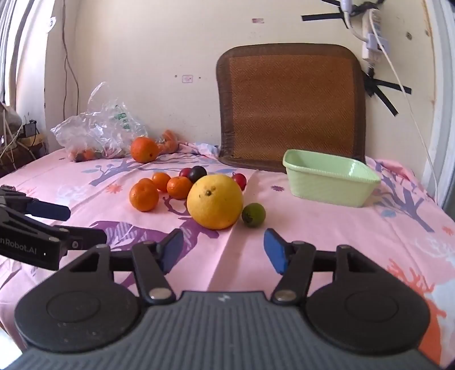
1. Left or right: which direction should I push the large orange located at column 144, row 149 to widen its gap from the photo's centre line?
left
2. If the camera faces along -z, as in OpenGL, which would have the larger z coordinate, the big yellow grapefruit located at column 215, row 201 or the large orange located at column 144, row 149?
the big yellow grapefruit
3. Is a right pan the correct fix for the large orange located at column 144, row 149 being off-centre?
no
